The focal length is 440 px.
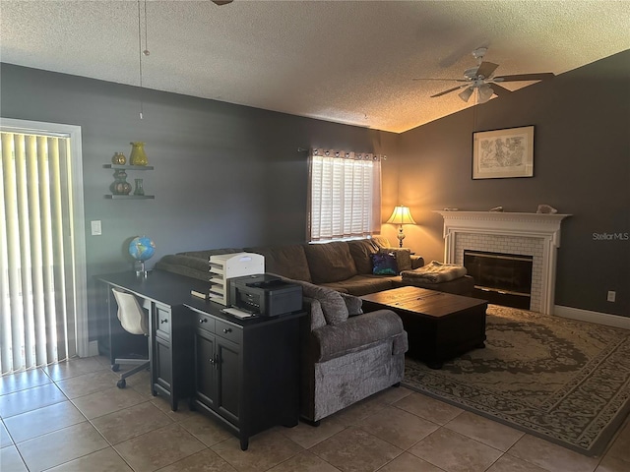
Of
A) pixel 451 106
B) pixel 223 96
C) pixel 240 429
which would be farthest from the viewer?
pixel 451 106

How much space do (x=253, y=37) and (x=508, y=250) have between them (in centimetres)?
430

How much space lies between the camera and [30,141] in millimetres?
3605

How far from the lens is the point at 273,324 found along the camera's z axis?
2.64m

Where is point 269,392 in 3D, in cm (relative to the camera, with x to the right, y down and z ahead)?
(-28, 96, 269)

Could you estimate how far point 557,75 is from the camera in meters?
5.31

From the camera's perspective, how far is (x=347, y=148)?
6.31 meters

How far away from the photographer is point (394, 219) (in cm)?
687

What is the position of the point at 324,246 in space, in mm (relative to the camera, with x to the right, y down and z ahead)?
(123, 135, 5750)

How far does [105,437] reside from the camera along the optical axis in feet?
8.87

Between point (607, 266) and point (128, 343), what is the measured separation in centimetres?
524

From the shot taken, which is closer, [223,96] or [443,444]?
[443,444]

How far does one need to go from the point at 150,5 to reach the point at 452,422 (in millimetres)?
3395

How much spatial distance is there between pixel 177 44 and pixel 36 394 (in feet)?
9.37

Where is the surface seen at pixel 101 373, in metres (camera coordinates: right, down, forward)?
(-1.78, 1.15, 3.67)

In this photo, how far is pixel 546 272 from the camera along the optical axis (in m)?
5.52

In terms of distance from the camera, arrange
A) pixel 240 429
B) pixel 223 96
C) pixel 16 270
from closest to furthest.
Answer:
pixel 240 429 < pixel 16 270 < pixel 223 96

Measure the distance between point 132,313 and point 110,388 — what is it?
615 mm

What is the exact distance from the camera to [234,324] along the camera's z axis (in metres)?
2.55

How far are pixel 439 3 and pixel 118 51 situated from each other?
250 centimetres

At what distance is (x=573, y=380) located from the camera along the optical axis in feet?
11.7

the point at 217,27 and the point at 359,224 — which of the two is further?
the point at 359,224

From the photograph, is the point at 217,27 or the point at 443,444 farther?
the point at 217,27
